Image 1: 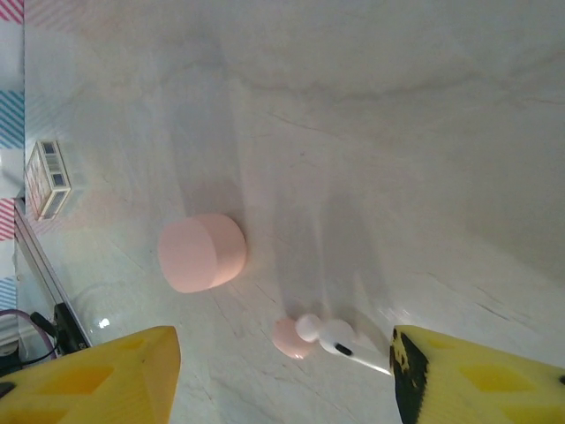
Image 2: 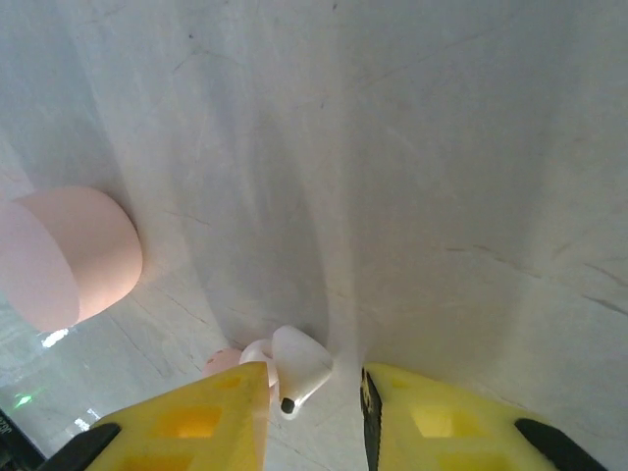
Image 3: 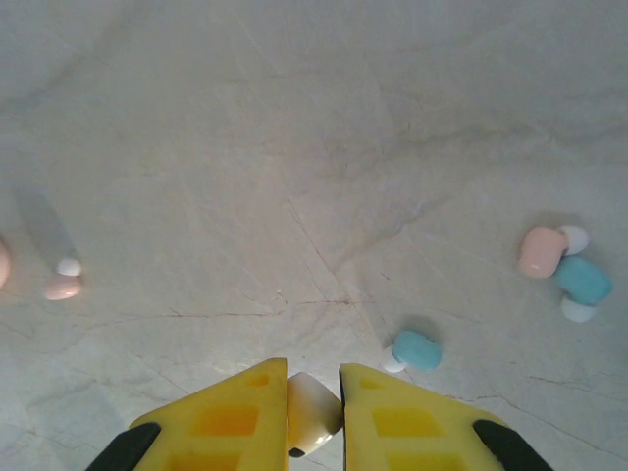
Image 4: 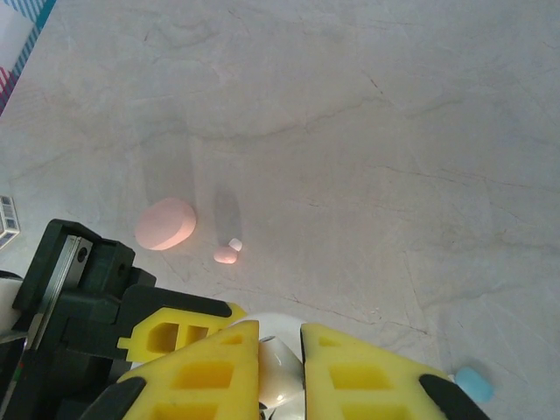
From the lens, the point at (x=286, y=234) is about 0.294 meters away.
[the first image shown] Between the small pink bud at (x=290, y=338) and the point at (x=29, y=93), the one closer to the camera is the small pink bud at (x=290, y=338).
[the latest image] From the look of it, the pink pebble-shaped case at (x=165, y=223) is 0.316 meters from the camera.
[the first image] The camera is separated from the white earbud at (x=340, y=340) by 0.145 meters.
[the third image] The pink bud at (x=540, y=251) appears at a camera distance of 0.155 meters.
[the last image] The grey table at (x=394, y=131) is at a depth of 0.276 meters.
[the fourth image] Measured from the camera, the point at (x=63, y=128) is 0.444 meters away.
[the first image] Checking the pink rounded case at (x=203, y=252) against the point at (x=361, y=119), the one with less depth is the point at (x=361, y=119).
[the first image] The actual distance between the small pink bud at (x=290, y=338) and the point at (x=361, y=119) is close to 0.104 meters.
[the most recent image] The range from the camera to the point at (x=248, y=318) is 0.117 meters.
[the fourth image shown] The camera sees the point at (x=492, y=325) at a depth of 0.225 meters.
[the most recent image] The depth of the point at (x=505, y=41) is 0.257 meters.
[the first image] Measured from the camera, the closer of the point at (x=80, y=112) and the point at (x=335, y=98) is the point at (x=335, y=98).
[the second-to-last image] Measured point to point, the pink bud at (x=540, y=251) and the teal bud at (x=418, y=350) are 0.066 meters apart.
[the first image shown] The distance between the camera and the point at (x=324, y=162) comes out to 0.149 meters.
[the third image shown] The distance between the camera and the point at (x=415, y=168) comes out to 0.175 meters.
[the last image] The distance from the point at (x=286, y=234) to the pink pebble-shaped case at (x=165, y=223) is 0.113 meters.
